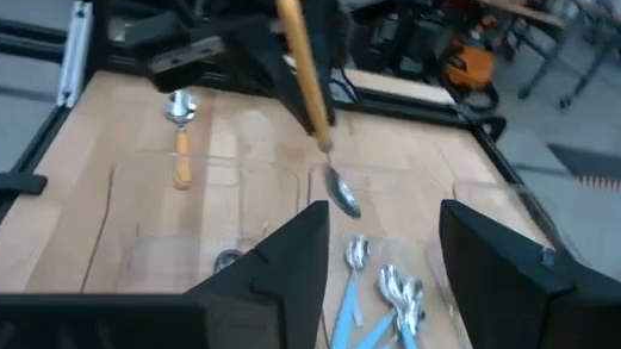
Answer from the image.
The orange handle at (x=287, y=1) sits on which side of the fingers, left or right?
Left
how far the silver spoon at (x=359, y=248) from gripper fingers
14.6 inches
Which direction along the image's vertical axis must the gripper shift to point at the orange handle at (x=287, y=1)?
Up
